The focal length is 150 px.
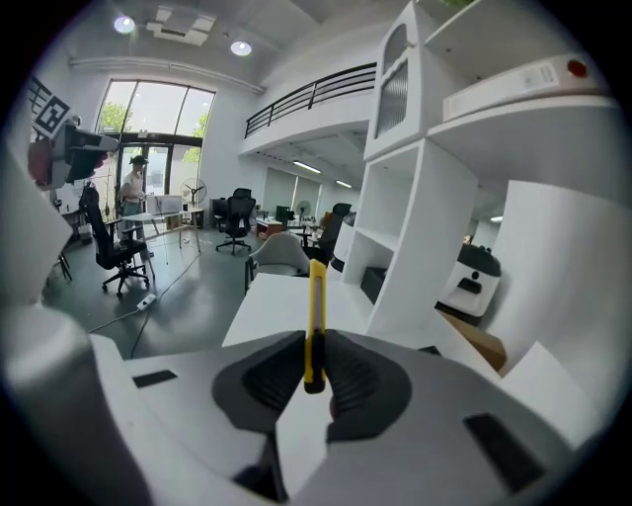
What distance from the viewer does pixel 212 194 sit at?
12.659ft

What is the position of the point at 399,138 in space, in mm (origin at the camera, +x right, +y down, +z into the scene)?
(194, -275, 273)

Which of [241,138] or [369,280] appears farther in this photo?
[241,138]

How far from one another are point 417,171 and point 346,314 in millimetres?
422

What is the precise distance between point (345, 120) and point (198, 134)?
14.167 feet

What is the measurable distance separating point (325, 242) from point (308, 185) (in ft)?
13.338

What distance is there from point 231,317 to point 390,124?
5.369 ft

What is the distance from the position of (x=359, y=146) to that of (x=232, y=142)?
12.542 feet

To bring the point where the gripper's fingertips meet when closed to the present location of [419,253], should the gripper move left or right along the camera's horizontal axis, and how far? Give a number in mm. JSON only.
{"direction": "right", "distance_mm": 237}

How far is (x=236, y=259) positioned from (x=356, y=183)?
13.829 feet

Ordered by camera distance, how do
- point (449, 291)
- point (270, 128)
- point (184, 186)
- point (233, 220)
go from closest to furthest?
point (449, 291) → point (233, 220) → point (270, 128) → point (184, 186)

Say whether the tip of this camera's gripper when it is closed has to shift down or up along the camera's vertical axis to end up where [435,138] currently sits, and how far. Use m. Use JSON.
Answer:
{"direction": "up", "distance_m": 0.283}

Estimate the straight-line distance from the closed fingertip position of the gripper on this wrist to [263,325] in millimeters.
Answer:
304

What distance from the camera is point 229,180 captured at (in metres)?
4.044

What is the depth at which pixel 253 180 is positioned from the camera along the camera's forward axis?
456.1 centimetres

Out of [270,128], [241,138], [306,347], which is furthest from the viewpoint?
[241,138]

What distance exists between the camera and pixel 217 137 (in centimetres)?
325.6

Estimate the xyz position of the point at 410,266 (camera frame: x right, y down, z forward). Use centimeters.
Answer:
(21.2, 2.5, 30.8)

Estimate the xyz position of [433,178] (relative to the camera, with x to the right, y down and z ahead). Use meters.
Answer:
(0.239, -0.159, 0.243)

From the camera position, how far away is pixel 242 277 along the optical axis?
1877 mm

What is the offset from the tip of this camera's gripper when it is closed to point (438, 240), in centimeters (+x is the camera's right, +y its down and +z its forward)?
(29.3, -8.8, 18.8)

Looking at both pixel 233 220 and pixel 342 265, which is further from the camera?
pixel 233 220

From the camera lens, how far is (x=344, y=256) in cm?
116.6

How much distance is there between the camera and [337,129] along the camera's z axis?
6.456 feet

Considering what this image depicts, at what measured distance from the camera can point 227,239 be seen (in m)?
2.838

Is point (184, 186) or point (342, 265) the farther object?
point (184, 186)

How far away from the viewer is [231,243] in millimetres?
2591
